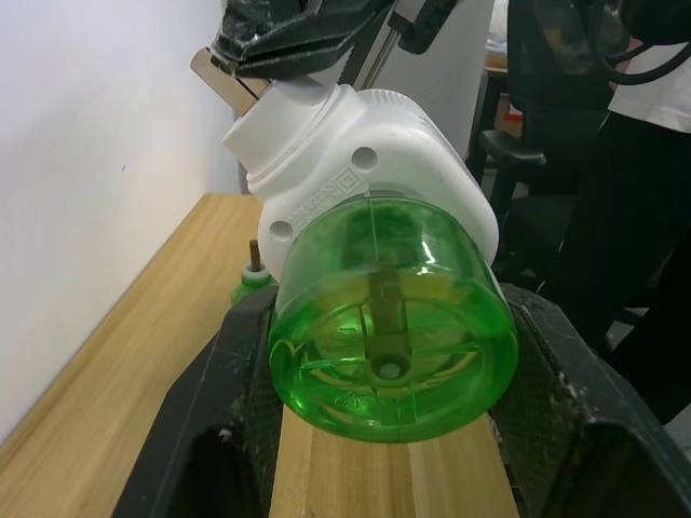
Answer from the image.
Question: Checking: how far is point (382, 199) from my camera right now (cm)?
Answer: Somewhere near 8.0 cm.

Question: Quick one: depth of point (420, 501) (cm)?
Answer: Maybe 20.5 cm.

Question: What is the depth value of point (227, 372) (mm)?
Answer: 64 mm or so.

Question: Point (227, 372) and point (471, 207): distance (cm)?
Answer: That's roughly 6.0 cm.

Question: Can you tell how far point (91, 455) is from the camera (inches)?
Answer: Close to 8.8 in.

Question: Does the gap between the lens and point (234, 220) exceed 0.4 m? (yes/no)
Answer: yes

